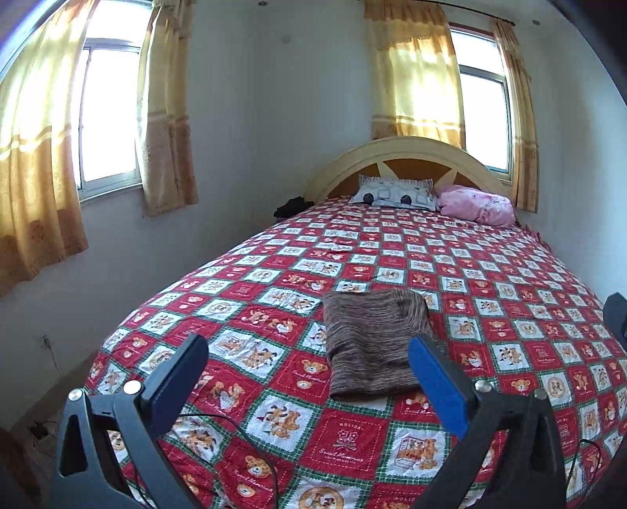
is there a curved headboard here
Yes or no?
Yes.
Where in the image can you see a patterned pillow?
(394,194)
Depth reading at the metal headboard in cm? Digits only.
Not found.
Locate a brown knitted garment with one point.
(372,345)
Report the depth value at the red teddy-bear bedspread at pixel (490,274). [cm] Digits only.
62
